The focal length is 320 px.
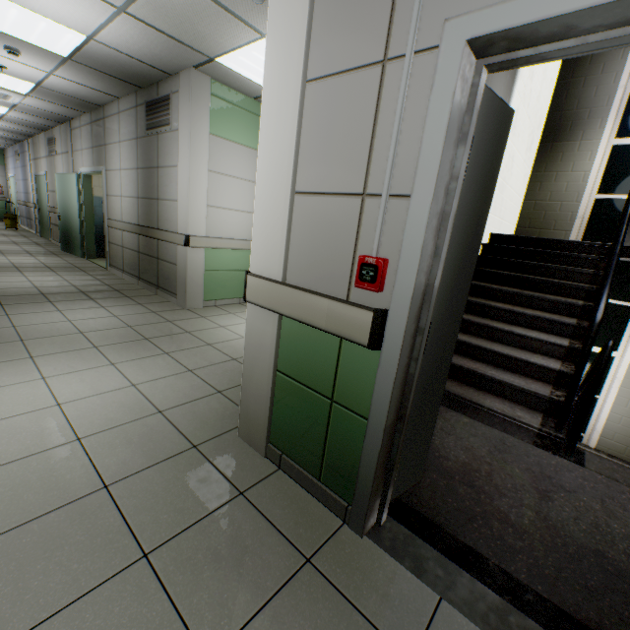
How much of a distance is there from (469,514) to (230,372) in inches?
87.3

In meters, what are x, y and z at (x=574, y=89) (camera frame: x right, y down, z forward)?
(4.47, -3.89, 5.43)

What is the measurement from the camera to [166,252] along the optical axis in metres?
5.21

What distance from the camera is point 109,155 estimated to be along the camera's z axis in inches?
250

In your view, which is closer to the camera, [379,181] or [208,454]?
[379,181]

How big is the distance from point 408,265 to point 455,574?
143 cm

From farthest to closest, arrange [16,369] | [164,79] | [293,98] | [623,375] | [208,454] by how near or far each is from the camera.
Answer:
[623,375] > [164,79] > [16,369] > [208,454] > [293,98]

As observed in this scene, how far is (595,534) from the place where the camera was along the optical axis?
5.79 feet

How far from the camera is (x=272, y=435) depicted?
6.51 feet

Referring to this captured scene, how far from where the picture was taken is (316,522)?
63.7 inches

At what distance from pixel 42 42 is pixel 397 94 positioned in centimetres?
533

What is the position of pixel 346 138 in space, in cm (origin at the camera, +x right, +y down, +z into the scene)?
(14, -78, 140)

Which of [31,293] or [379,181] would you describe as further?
[31,293]

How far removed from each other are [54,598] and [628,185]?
811 centimetres

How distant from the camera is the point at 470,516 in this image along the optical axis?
69.9 inches

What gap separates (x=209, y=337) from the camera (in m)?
3.94

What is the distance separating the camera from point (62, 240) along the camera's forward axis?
8711mm

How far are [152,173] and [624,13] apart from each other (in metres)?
5.85

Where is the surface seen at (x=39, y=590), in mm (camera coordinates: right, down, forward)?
(-1042, 1042, 1193)

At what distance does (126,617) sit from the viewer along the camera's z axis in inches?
45.1

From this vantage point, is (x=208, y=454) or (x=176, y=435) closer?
(x=208, y=454)

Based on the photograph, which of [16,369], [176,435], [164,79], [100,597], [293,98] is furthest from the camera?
[164,79]

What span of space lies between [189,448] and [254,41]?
4029 mm
